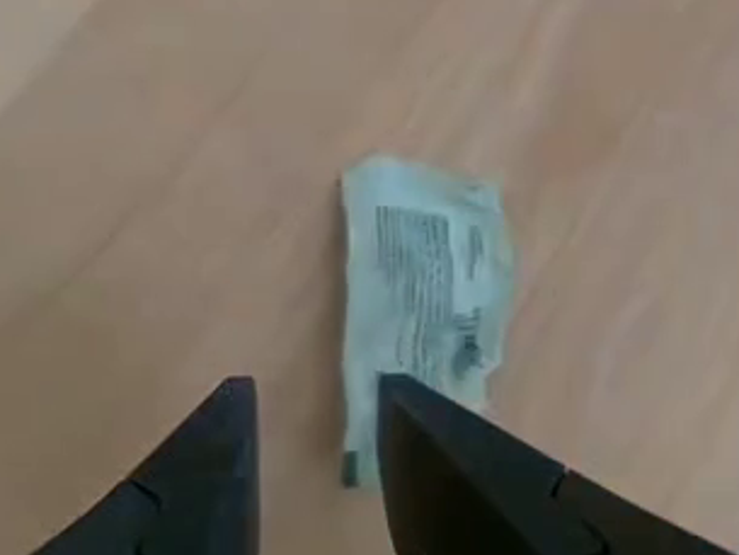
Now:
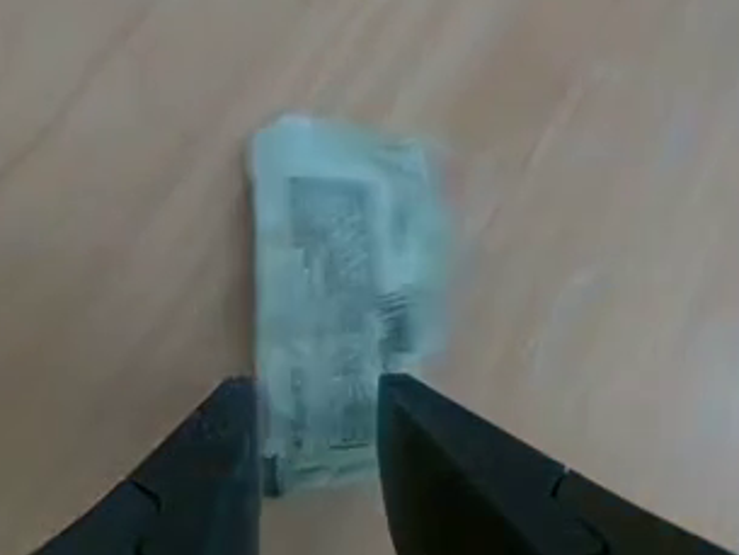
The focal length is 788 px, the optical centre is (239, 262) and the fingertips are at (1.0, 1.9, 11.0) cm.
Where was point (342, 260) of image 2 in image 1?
[421, 282]
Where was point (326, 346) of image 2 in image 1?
[404, 358]
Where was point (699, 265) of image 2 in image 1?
out of view
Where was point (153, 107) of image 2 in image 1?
[261, 152]
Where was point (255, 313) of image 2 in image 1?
[346, 332]
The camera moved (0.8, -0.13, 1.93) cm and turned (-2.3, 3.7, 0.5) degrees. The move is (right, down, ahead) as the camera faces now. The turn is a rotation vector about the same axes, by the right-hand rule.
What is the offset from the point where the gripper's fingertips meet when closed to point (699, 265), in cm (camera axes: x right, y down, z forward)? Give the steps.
Same point in image 1: out of view, so can't triangulate
Depth by eye ≈ 16.2 cm
Right of the camera = (x - centre x) × depth / focal length = (699 - 239) × 16.2 / 788 = 9.5 cm
Down from the camera = (y - centre y) × depth / focal length = (265 - 262) × 16.2 / 788 = 0.1 cm
From the fingertips = (right, down, depth) - fingertips = (9.5, 0.1, 16.2) - (1.0, 1.9, 11.0) = (8.5, -1.8, 5.2) cm
Between the fingers? no
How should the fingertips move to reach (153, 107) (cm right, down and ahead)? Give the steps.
Same point in image 1: (261, 152)
Lens distortion: small
Corrected for the turn = (261, 152) rotated by (2.3, -3.7, -0.5) degrees = (209, 120)
Parallax in x = 209 - 153 = 56 px
Pixels from centre = 209 - 239 = -30 px
Depth = (focal length × move right - pixels from centre × move ahead) / parallax = (788 × 0.8 - (-30) × 1.93) / 56 = (630.4 - (-57.9)) / 56 = 688.3 / 56 = 12.3 cm
Right of the camera = (x - centre x) × depth / focal length = (153 - 239) × 12.3 / 788 = -1.3 cm
Down from the camera = (y - centre y) × depth / focal length = (107 - 262) × 12.3 / 788 = -2.4 cm
From the fingertips = (right, down, depth) - fingertips = (-1.3, -2.4, 12.3) - (1.0, 1.9, 11.0) = (-2.3, -4.3, 1.3) cm
Between the fingers? no
